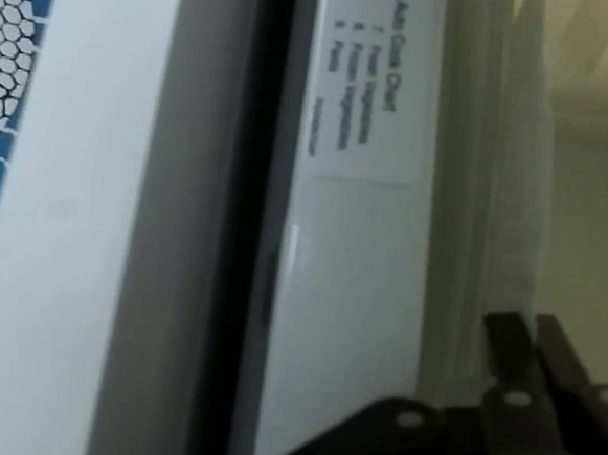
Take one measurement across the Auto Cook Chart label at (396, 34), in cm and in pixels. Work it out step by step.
True size ≈ 2.9 cm
Opposite edges: (316, 28), (443, 39)
Size in the image = √((443 - 316)² + (39 - 28)²) = 127 px
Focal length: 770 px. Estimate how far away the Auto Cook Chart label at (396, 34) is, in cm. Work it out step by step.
Distance from the camera = focal length · true size / size in the image = 770 · 2.9 / 127 = 17.6 cm
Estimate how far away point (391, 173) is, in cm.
16.4
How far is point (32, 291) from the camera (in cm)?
10.4
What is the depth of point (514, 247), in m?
0.166
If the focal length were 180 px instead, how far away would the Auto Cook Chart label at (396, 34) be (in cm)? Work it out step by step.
Distance from the camera = focal length · true size / size in the image = 180 · 2.9 / 127 = 4.1 cm
